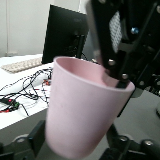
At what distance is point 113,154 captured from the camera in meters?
0.083

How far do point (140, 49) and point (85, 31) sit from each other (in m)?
0.969

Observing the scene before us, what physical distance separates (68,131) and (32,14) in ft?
8.072

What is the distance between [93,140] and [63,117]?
1.43 inches

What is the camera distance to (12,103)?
2.045ft

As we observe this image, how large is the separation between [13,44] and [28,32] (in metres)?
0.314

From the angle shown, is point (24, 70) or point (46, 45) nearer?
point (46, 45)

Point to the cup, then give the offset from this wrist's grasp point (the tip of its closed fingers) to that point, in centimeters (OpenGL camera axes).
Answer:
(83, 110), offset (0.7, 4.2, 6.8)

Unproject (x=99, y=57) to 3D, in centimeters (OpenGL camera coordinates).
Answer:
(1.7, 2.0, -11.4)

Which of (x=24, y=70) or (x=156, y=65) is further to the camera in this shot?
(x=24, y=70)

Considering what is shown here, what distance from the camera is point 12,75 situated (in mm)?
869

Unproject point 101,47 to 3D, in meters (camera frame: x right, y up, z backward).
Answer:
(0.018, 0.027, -0.109)

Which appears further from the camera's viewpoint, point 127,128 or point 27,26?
point 27,26

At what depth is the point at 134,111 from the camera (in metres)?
0.788

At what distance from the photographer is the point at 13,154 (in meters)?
0.090

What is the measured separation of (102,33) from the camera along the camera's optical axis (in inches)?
4.16

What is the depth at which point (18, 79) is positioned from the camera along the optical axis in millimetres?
840

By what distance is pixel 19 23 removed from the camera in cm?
206.7
